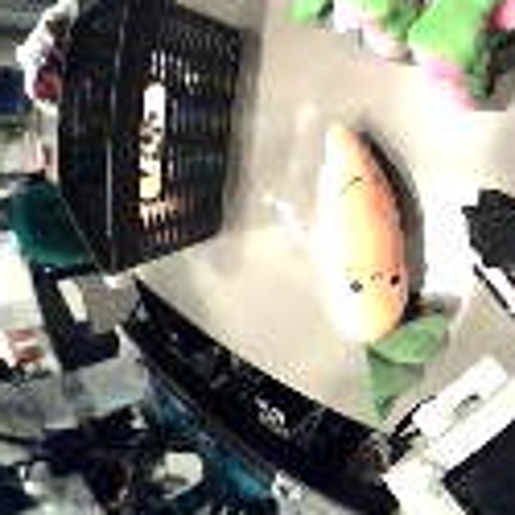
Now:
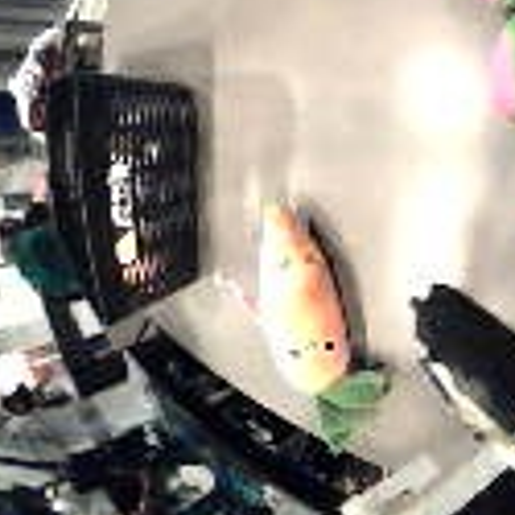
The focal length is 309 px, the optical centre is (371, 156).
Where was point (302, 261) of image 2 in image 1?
[369, 180]
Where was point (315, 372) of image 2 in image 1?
[376, 313]
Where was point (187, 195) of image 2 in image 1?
[220, 135]
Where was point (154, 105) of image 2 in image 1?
[197, 31]
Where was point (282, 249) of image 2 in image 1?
[346, 167]
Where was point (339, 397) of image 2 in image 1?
[394, 348]
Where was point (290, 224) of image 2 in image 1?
[354, 143]
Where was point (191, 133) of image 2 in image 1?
[231, 69]
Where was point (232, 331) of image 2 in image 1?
[253, 291]
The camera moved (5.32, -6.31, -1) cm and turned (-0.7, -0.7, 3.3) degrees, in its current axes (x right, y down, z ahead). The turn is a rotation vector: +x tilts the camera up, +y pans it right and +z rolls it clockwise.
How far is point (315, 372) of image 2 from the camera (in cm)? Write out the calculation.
In image 1: (376, 313)
Lens distortion: too large to triangulate
Depth: about 20.2 cm
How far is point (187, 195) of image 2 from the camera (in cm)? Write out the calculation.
In image 1: (220, 135)
Lens distortion: too large to triangulate
Depth: about 33.7 cm
